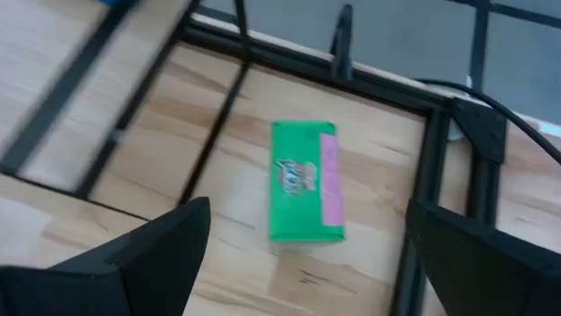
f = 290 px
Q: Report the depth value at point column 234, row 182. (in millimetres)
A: 290
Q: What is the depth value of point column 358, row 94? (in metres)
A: 0.326
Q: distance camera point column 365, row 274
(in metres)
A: 0.262
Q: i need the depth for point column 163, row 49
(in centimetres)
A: 16.5
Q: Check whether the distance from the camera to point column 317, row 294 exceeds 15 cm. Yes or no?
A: Yes
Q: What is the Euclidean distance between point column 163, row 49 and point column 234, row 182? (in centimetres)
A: 15.3
